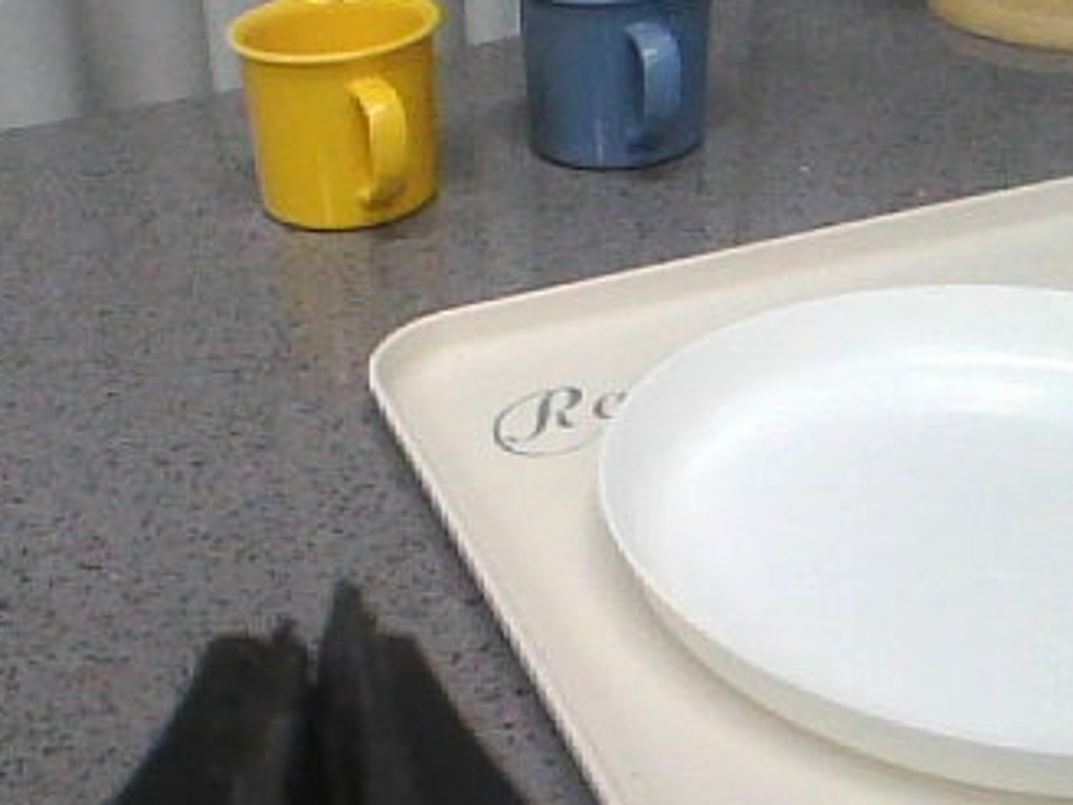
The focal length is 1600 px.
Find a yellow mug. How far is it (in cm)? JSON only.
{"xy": [305, 83], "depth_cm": 56.2}
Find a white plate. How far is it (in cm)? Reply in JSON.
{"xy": [1012, 538], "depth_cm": 38.3}
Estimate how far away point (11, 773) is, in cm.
35.3
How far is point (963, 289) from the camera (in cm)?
45.5
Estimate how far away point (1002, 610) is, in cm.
36.0
